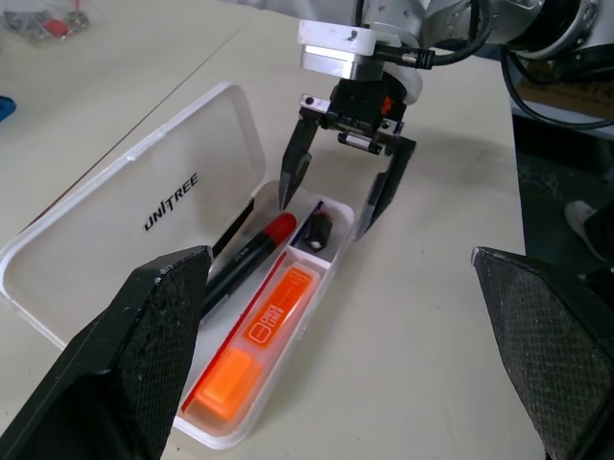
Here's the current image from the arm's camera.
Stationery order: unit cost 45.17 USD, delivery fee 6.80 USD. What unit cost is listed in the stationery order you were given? 45.17 USD
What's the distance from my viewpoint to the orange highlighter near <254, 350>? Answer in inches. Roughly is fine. around 9 in
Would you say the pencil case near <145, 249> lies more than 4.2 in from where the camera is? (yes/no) yes
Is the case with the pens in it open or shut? Open
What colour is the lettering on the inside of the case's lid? Black
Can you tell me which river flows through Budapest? The Danube flows through Budapest.
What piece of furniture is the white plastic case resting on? Table
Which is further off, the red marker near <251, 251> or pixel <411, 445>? the red marker near <251, 251>
